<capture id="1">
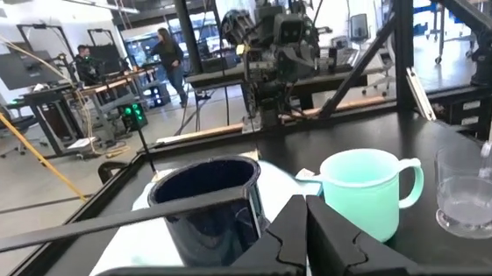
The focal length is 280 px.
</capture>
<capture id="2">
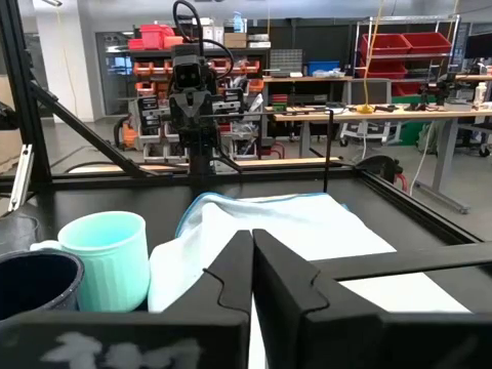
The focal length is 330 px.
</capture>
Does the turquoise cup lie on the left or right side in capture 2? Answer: left
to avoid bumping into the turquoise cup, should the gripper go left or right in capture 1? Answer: left
